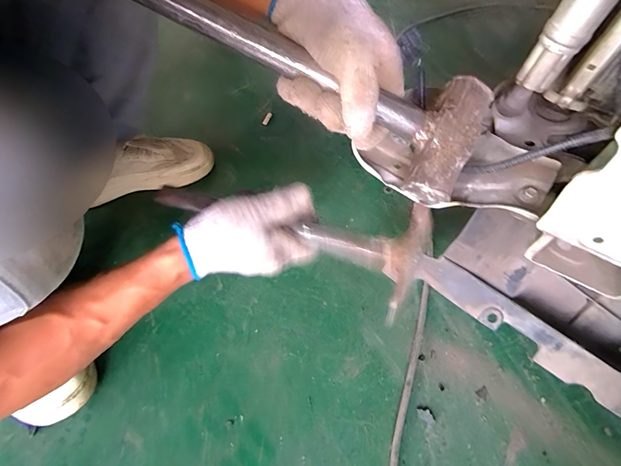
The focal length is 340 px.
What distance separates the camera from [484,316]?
1.451 ft

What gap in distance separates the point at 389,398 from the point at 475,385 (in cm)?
12.9

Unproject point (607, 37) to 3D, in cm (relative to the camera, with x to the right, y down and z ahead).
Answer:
(25.8, -17.0, 29.2)

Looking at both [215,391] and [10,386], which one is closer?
[10,386]

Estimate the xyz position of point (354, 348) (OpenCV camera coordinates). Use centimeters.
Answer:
(6.5, 17.3, 50.4)

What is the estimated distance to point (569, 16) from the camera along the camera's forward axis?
0.273 metres

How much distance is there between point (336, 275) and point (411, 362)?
17.4 cm

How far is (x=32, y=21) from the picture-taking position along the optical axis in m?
0.359

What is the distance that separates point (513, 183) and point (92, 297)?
0.400 meters

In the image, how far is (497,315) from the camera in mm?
439

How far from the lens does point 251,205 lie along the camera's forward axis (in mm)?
314

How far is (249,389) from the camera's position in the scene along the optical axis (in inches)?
18.19

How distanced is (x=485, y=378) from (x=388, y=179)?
35.8 centimetres

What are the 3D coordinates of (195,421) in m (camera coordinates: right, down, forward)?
(-0.150, 0.246, 0.440)

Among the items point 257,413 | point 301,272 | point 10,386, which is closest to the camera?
point 10,386

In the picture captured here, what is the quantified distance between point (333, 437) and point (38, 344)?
0.349 metres

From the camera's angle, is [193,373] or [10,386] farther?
[193,373]

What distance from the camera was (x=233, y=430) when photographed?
1.425ft

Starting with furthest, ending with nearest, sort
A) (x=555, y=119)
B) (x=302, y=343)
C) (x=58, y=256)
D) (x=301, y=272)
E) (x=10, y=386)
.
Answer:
(x=301, y=272)
(x=302, y=343)
(x=555, y=119)
(x=10, y=386)
(x=58, y=256)

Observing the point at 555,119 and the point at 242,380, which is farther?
the point at 242,380

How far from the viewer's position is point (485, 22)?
1045 millimetres

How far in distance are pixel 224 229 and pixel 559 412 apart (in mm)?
523

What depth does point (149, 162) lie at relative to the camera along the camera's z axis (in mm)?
583
